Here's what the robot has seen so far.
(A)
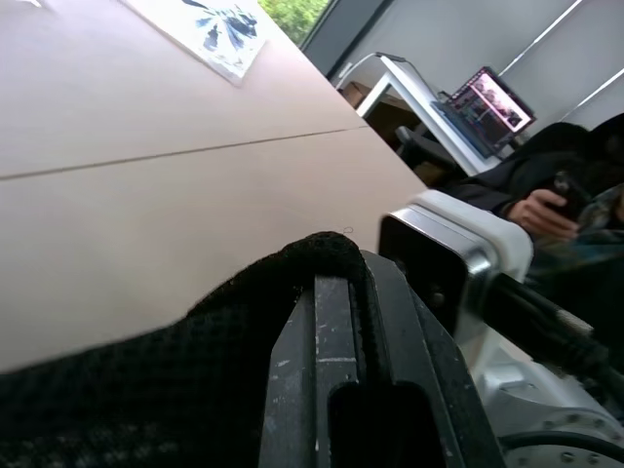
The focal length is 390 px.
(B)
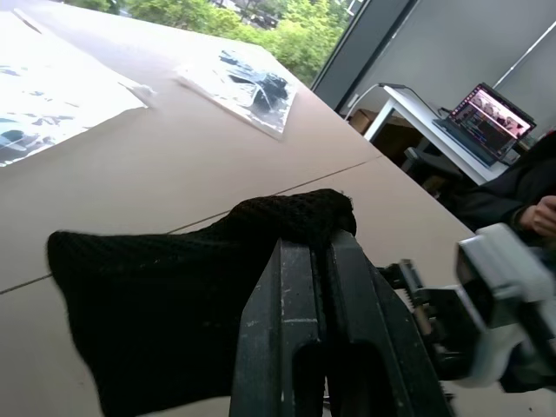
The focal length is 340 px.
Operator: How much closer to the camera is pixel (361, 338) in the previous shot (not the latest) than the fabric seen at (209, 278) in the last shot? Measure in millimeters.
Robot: 45
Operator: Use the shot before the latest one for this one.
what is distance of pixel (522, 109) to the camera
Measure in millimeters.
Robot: 1408
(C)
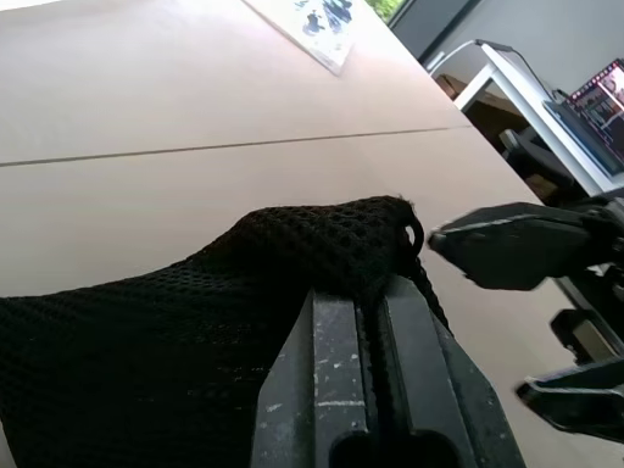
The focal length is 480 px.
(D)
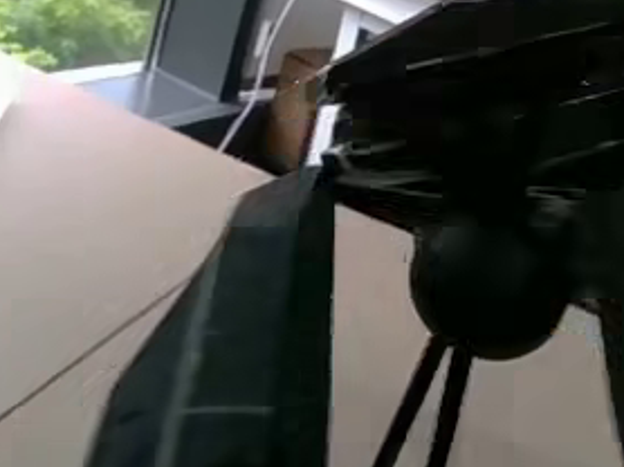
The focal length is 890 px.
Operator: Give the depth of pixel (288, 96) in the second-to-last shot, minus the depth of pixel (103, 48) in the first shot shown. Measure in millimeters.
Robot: 80
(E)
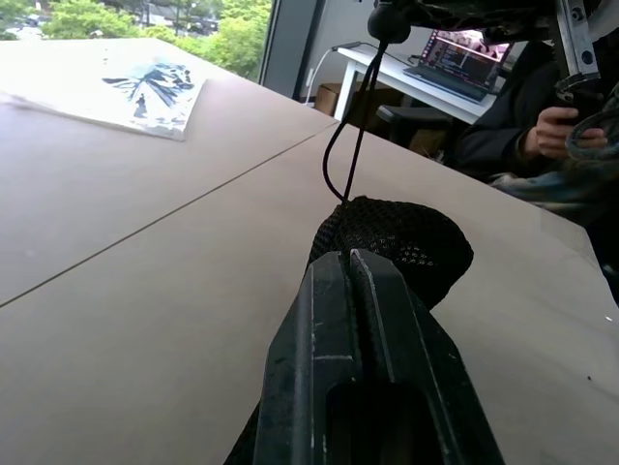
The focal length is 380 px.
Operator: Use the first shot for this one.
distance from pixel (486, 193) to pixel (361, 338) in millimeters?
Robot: 992
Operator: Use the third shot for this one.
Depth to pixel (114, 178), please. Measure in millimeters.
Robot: 231
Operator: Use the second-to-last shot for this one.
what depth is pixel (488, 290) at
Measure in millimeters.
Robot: 100
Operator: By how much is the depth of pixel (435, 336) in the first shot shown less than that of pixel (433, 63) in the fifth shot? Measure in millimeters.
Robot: 1381
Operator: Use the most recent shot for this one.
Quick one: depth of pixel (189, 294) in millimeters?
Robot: 238
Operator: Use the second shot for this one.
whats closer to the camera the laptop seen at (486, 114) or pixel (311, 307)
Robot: pixel (311, 307)
